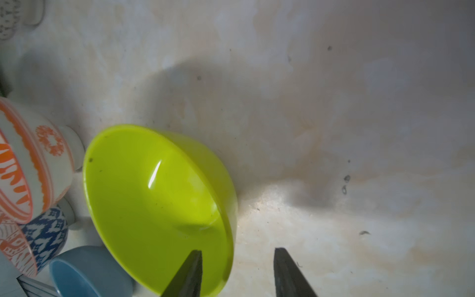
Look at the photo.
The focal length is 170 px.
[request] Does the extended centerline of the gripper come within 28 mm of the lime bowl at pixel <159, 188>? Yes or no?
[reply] No.
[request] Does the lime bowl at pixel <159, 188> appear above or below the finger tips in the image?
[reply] Above.
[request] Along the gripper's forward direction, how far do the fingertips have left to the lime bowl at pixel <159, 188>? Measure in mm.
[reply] 51
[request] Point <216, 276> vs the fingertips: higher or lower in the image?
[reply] Lower.
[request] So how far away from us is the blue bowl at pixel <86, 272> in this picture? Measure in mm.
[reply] 180
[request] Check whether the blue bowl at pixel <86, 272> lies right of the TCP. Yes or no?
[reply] No.
